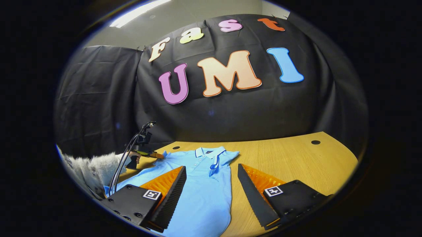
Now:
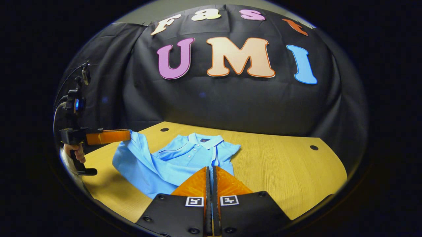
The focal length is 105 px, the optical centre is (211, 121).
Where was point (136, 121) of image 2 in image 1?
[151, 143]
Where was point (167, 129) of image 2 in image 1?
[178, 147]
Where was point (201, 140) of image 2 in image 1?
[206, 152]
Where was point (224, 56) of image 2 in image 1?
[214, 76]
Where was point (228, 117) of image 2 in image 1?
[229, 129]
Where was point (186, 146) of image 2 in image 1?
[193, 158]
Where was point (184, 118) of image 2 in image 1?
[192, 136]
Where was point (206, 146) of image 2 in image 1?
[210, 156]
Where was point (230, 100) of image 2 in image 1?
[228, 115]
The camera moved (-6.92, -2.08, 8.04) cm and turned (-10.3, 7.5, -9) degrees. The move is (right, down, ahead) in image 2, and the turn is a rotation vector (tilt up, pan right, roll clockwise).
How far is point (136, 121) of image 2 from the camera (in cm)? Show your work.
Same point in image 1: (151, 143)
Lens distortion: too large to triangulate
Depth by eye: about 72.8 cm
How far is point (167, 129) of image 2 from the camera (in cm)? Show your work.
Same point in image 1: (178, 147)
Lens distortion: too large to triangulate
Depth by eye: about 60.4 cm
